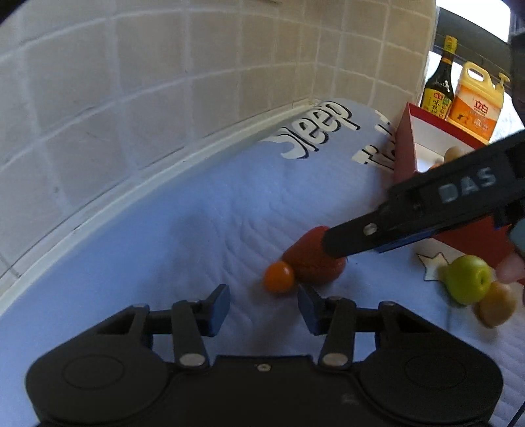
**Question:** left or right: which way must the green apple shift to be centred horizontally in the frame?
(A) right
(B) left
**Answer:** (B) left

**Question:** i need to know: does the dark sauce bottle go farther from the camera or closer to the camera when it's moved to the strawberry seen at (315, 266)?
(A) closer
(B) farther
**Answer:** (A) closer

**Question:** Say whether the strawberry seen at (315, 266) appears up or down from the dark sauce bottle in the image.
(A) up
(B) down
**Answer:** (B) down

